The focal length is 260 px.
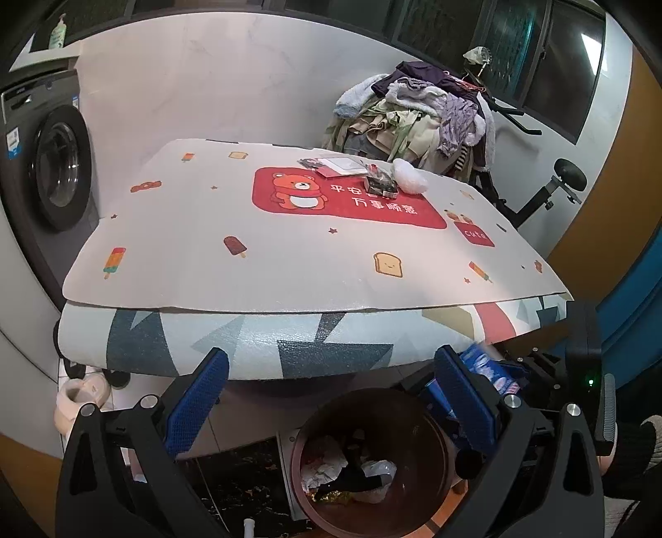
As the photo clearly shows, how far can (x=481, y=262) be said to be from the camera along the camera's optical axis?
41.3 cm

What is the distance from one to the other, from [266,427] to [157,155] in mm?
716

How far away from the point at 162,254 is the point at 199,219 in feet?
0.266

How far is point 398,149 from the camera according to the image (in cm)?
88.0

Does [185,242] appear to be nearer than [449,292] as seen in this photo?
Yes

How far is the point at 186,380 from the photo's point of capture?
7.8cm

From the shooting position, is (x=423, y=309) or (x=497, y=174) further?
(x=497, y=174)

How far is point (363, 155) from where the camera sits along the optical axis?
40.52 inches

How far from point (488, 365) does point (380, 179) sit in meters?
0.409

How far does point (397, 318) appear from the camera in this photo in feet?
0.927

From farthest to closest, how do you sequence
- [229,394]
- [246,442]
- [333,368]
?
1. [229,394]
2. [246,442]
3. [333,368]

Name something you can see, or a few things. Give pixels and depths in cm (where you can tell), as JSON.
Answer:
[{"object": "white wad", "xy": [410, 182], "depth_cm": 51.2}, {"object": "dark packet", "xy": [381, 184], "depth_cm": 49.1}, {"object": "bin", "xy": [430, 426]}, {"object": "table", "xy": [290, 265], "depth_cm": 30.1}, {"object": "washing machine", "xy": [46, 166]}, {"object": "box", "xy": [492, 373], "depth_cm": 20.8}]

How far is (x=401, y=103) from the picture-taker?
0.848 meters

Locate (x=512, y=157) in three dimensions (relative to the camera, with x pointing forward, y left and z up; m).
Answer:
(1.178, -1.163, 0.750)

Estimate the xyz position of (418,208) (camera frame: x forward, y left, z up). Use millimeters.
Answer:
(498, -186, 139)

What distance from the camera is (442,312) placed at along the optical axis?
0.305 m

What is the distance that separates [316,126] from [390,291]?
118.9 cm

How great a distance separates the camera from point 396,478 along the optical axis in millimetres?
389
